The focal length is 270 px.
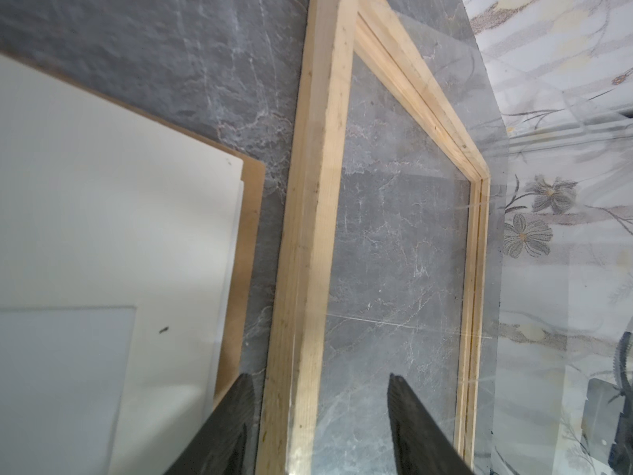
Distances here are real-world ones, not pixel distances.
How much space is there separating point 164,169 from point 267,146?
4.4cm

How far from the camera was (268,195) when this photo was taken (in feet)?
0.38

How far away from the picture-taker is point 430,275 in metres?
0.26

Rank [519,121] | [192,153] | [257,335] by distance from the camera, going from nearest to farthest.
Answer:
[192,153]
[257,335]
[519,121]

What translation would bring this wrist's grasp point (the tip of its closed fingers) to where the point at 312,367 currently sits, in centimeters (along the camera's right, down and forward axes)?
(-0.3, 0.0, 1.6)

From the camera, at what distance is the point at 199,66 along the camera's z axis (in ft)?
0.30

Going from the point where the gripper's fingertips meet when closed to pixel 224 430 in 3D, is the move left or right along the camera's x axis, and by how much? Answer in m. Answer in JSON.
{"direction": "left", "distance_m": 0.025}

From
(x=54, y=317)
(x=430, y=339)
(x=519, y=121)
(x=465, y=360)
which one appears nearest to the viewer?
(x=54, y=317)

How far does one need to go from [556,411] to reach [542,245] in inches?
13.09

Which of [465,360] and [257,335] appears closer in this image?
[257,335]

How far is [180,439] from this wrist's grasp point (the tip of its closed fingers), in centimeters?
5.0

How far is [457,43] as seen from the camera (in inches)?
11.87

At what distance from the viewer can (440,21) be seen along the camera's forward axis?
26.0 centimetres

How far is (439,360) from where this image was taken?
0.28 m

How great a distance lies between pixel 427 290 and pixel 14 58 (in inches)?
10.84

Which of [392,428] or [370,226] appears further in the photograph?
[370,226]

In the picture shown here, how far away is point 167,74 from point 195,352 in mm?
87

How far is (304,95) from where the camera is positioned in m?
0.12

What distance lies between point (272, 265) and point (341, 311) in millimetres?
59

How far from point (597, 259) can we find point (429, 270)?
555mm

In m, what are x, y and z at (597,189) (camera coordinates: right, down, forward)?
(0.604, -0.096, 0.549)

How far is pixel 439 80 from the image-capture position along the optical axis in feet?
0.86

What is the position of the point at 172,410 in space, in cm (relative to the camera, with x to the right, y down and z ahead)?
(-4.7, 5.3, 8.8)

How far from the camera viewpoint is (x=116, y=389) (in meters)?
0.08

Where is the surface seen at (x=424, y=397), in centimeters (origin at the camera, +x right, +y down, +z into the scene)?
(10.6, 14.6, 25.7)

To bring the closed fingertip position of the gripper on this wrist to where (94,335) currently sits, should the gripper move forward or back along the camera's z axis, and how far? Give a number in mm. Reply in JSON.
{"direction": "back", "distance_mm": 21}
